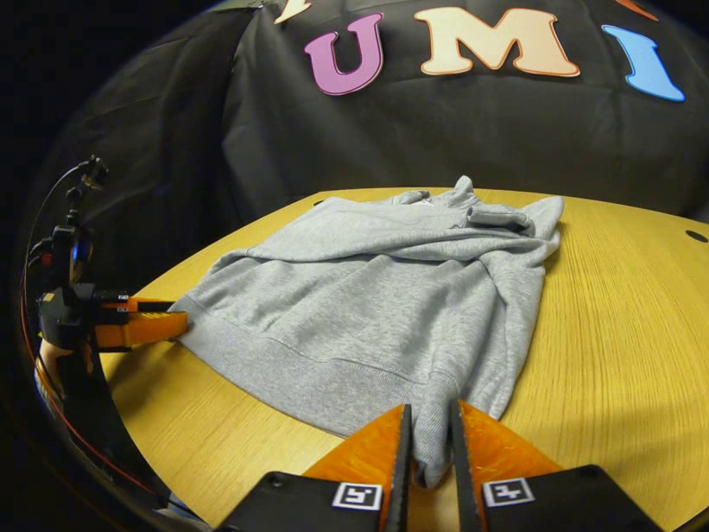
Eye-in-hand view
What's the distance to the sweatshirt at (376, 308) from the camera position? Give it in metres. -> About 0.235 metres
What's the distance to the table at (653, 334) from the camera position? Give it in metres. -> About 0.116 metres
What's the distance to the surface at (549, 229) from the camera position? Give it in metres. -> About 0.272 metres
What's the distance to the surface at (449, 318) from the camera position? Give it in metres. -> About 0.194 metres
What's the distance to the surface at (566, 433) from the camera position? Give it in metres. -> About 0.091 metres
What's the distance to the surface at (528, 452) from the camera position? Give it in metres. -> About 0.064 metres
